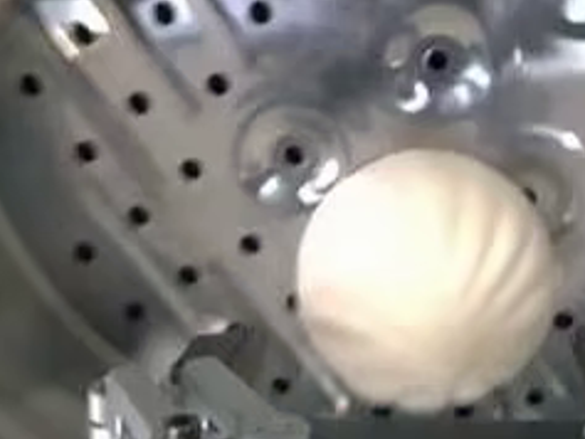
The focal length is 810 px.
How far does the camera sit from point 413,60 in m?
0.25

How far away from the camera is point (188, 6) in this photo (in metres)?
0.25

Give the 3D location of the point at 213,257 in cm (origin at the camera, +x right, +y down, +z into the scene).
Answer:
(-2.6, 1.2, 28.0)

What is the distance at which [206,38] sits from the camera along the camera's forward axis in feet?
0.83

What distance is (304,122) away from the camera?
260 mm

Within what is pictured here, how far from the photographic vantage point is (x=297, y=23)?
0.817ft

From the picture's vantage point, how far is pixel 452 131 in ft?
0.84

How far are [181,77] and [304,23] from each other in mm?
43

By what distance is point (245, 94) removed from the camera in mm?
259

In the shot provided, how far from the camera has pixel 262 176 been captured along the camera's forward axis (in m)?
0.27

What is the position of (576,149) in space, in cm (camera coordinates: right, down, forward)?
(9.3, -2.3, 25.5)

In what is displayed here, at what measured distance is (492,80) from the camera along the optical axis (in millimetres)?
249

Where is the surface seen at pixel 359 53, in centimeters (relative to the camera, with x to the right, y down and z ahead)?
(2.1, -5.2, 25.1)
